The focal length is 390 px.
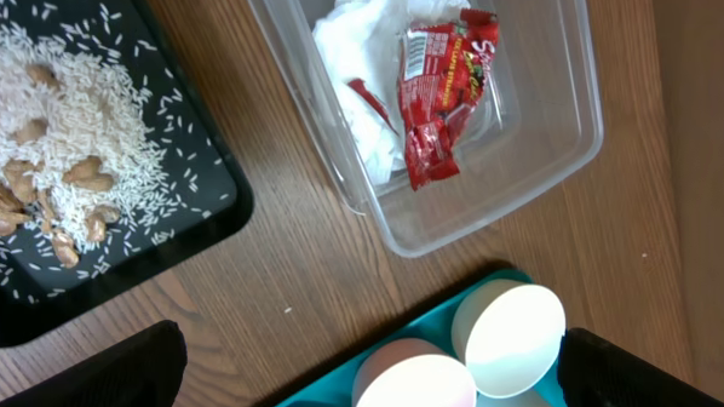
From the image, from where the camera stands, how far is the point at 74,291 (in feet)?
0.932

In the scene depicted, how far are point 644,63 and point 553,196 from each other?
18.0cm

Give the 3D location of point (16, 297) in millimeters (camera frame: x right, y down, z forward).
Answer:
(-237, 64, 274)

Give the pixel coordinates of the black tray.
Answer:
(214, 215)

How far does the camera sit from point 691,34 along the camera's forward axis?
0.387 m

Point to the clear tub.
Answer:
(553,142)

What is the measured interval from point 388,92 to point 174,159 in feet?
0.534

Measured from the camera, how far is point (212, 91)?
0.286 meters

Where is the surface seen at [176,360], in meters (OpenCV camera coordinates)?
(-0.044, 0.037, 0.093)

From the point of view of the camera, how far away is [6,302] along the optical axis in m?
0.272

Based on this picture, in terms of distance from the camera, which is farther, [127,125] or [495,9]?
[495,9]

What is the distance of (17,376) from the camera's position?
0.939 feet

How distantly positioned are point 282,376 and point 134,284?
15.1 centimetres

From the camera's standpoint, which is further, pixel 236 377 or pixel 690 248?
pixel 690 248

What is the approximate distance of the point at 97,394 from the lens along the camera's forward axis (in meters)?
0.067

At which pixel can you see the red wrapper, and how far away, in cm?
[438, 87], 29.6 cm

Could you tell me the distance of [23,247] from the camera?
0.268m

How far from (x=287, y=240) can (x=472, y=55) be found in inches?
7.93

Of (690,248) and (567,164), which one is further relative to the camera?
(690,248)

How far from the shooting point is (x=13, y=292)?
27.3cm
